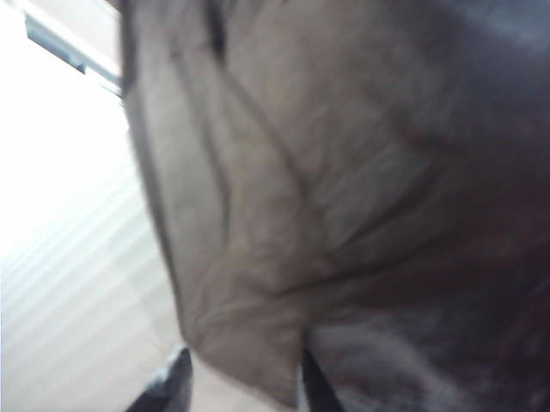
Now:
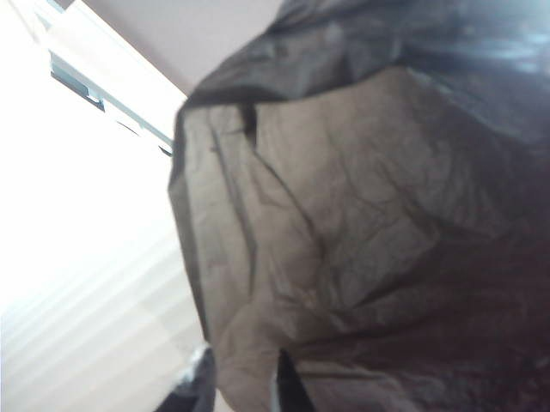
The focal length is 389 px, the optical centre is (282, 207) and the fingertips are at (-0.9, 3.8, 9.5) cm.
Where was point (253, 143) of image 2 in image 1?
[223, 63]
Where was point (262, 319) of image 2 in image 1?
[238, 271]
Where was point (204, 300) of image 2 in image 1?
[173, 250]
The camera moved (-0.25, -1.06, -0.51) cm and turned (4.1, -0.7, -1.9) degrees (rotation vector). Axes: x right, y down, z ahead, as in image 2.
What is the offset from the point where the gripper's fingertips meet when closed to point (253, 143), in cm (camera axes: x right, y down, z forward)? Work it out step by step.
Match in image 1: (223, 63)
Lens distortion: small
Without the rotation = (223, 63) rotated by (-4.1, 0.7, 1.9) degrees = (233, 92)
Shift in y = 92 − 143 = -51 px
Pixels from centre = 92 − 207 = -115 px
Depth = (focal length × move down − pixels from centre × move ahead) / shift = (389 × (-1.06) − (-115) × (-0.51)) / (-51) = (-412.34 − 58.65) / (-51) = -470.99 / (-51) = 9.2 cm
Right of the camera = (x − centre x) × depth / focal length = (253 − 282) × 9.2 / 389 = -0.7 cm
Down from the camera = (y − centre y) × depth / focal length = (143 − 207) × 9.2 / 389 = -1.5 cm
From the fingertips = (right, down, depth) − fingertips = (-0.7, -1.5, 9.2) − (-0.9, 3.8, 9.5) = (0.2, -5.3, -0.3) cm
Would closing now pinch that exact spot? no
